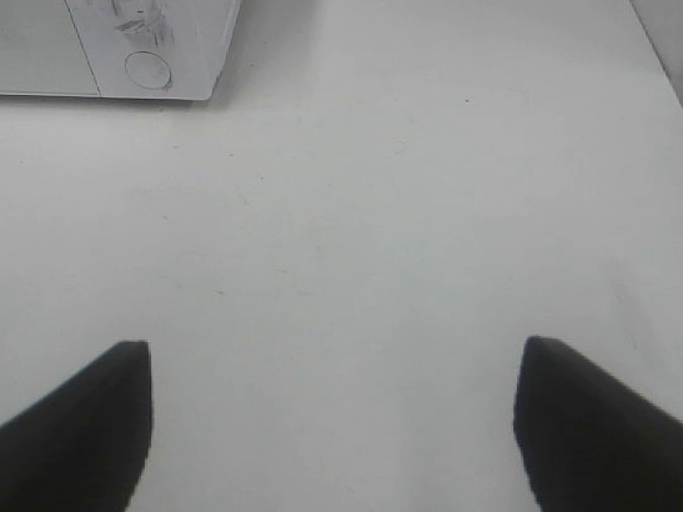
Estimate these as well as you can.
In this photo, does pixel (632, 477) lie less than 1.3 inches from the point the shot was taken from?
no
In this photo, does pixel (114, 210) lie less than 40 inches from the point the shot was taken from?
yes
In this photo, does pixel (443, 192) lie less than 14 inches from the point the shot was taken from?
no
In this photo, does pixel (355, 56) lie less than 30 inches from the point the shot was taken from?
yes
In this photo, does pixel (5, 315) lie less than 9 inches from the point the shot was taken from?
no
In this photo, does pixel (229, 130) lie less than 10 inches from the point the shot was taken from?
no
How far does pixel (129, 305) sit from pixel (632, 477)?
about 14.6 inches
